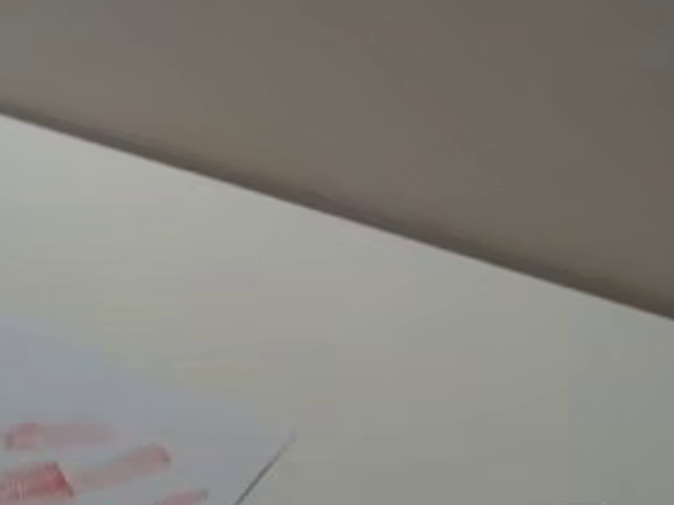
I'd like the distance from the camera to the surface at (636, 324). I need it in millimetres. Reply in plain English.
The surface at (636, 324) sits 366 millimetres from the camera.
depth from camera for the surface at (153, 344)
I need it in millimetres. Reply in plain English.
The surface at (153, 344) has a depth from the camera of 346 millimetres.
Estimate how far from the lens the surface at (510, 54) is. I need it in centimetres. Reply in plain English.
The camera sees the surface at (510, 54) at a depth of 38.4 centimetres.
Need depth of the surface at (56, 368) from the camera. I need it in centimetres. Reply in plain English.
Seen from the camera, the surface at (56, 368) lies at a depth of 33.3 centimetres.
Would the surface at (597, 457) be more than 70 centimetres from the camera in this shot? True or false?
false
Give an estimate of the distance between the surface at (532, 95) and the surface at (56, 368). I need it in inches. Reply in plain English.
The surface at (532, 95) and the surface at (56, 368) sit about 8.4 inches from each other.
